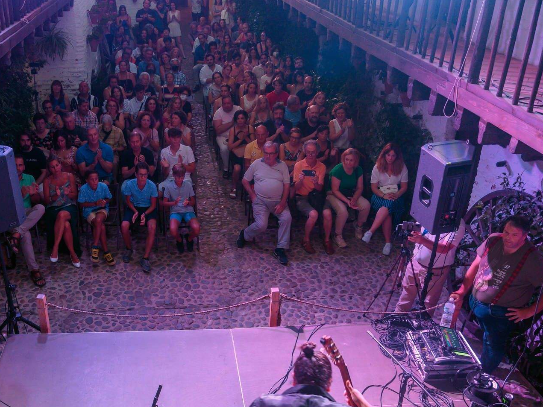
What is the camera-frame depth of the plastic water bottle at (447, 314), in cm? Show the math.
Opposite edges: (452, 297), (444, 327)
Actual size across the line of sight ≈ 27.3 cm
Size in pixels = √((452 - 444)² + (327 - 297)²) = 31 px
Focal length ≈ 550 px
Depth = focal length × actual size / size in pixels = 550 × 27.3 / 31 = 484.4 cm
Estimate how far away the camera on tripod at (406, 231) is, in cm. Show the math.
Opposite edges: (394, 240), (419, 223)
Actual size across the line of sight ≈ 29.6 cm
Size in pixels = √((419 - 394)² + (240 - 223)²) = 30 px
Depth = focal length × actual size / size in pixels = 550 × 29.6 / 30 = 542.7 cm
